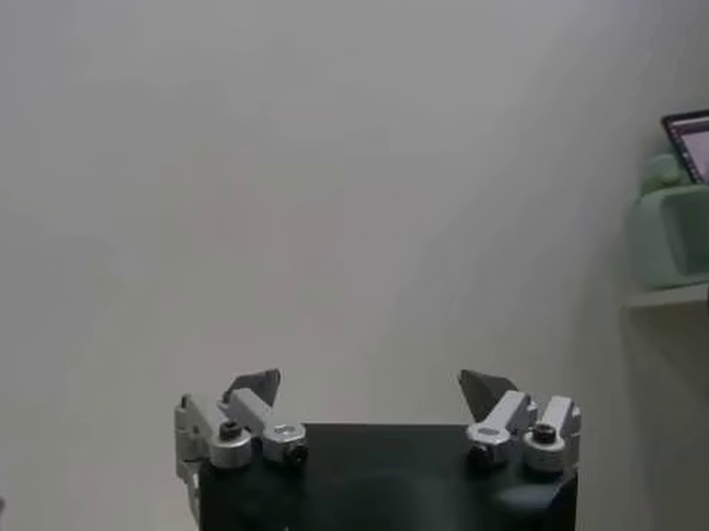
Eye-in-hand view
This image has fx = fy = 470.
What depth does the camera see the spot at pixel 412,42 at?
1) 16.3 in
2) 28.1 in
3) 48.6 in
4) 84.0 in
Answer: 2) 28.1 in
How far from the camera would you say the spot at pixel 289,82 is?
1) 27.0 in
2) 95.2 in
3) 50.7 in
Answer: 1) 27.0 in
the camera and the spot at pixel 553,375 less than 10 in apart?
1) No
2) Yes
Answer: 1) No
